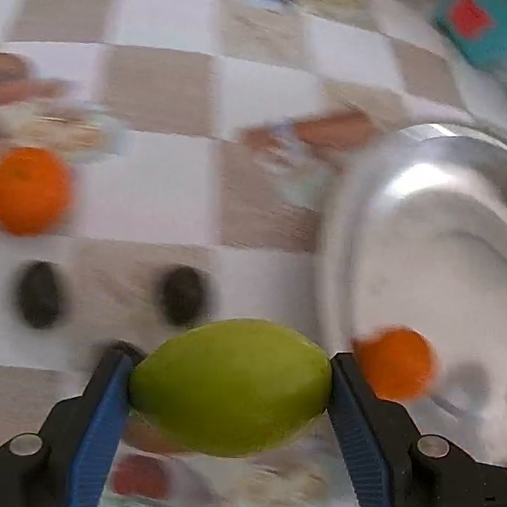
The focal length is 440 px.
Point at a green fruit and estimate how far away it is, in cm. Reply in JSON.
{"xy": [234, 388], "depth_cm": 10.2}
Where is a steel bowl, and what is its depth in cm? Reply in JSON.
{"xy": [449, 235], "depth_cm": 24.9}
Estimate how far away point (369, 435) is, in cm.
8.2
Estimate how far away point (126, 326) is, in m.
0.190
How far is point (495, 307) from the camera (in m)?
0.239
